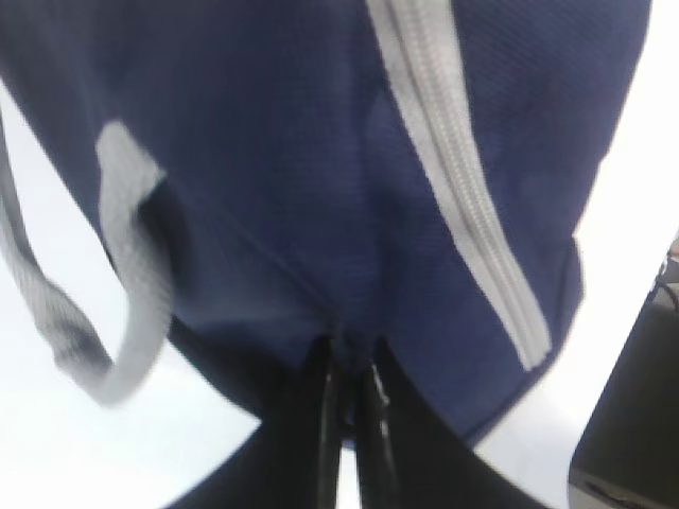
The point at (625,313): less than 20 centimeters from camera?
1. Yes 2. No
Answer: 2
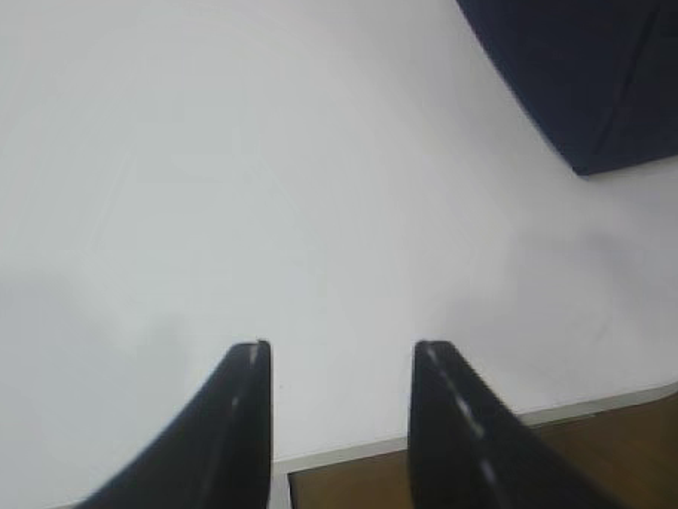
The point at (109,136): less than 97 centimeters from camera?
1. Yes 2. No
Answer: 1
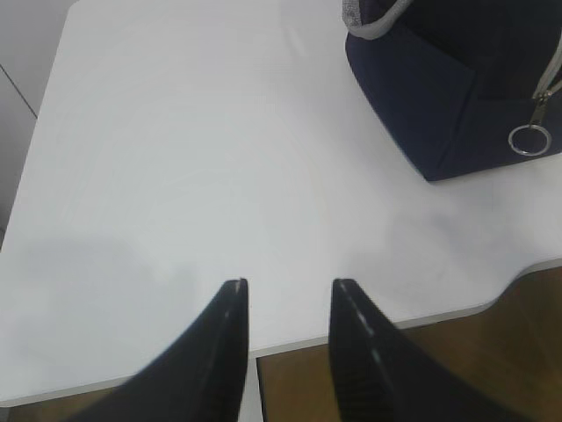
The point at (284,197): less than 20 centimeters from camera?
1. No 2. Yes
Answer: 1
